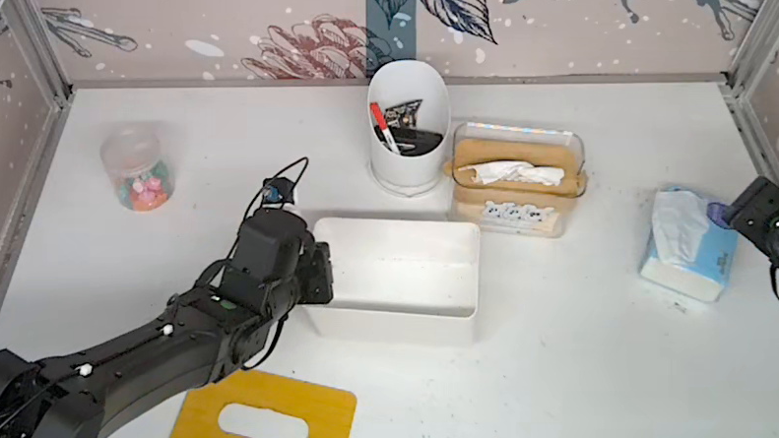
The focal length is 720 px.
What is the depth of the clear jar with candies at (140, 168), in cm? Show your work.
Opposite edges: (120, 125), (159, 211)
Actual size ≈ 14.0 cm
Apparent size = sqrt((159 - 120)^2 + (211 - 125)^2) = 94 px
Depth = focal length * actual size / apparent size = 720 * 14.0 / 94 = 107.2 cm
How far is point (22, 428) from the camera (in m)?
0.487
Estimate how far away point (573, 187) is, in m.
0.993
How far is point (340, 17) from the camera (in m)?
1.204
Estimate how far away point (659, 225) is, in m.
0.950
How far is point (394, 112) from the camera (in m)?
1.057
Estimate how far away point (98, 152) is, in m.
1.026
